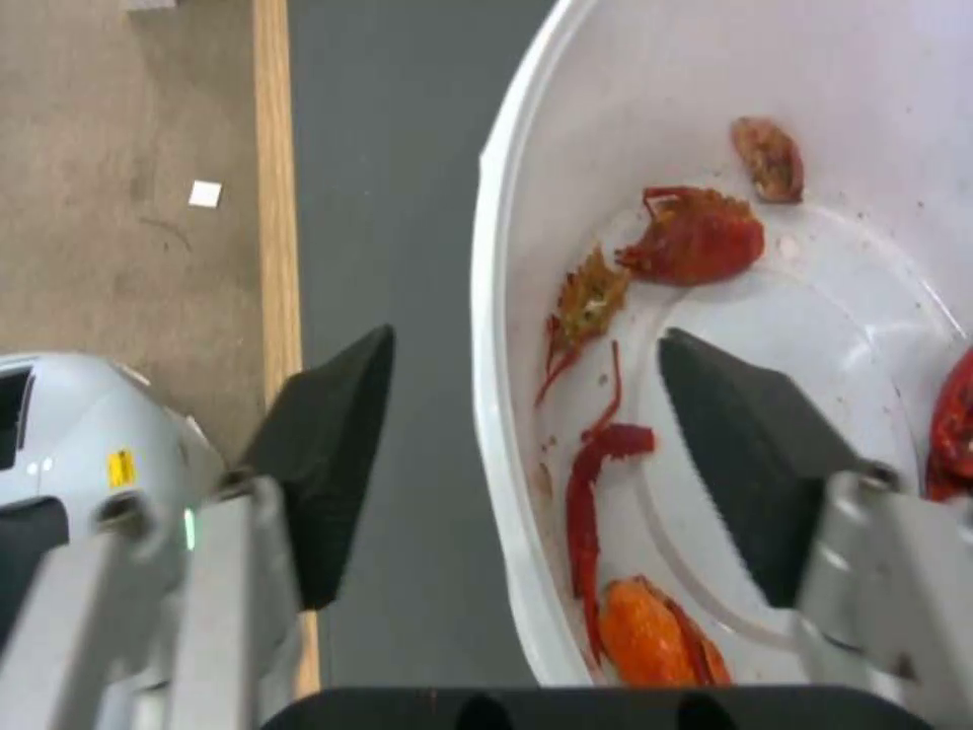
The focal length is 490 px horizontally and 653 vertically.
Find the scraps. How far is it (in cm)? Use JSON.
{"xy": [695, 235], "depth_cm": 19.5}
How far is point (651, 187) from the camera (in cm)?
21.0
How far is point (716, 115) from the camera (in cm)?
20.1
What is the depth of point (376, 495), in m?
0.187
